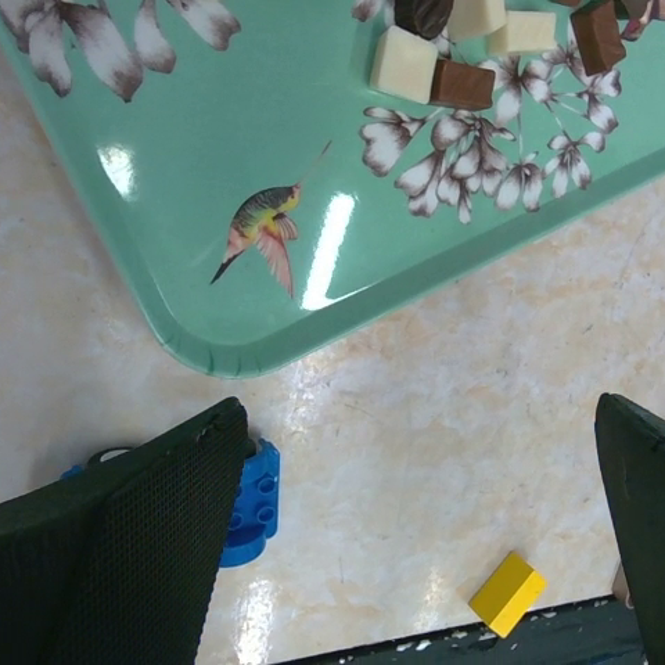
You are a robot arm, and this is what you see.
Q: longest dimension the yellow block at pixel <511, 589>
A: Approx. 5.0 cm
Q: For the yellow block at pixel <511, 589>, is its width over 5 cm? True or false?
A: False
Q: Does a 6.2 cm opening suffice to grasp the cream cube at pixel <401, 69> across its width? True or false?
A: True
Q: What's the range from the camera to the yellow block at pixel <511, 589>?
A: Approx. 42.0 cm
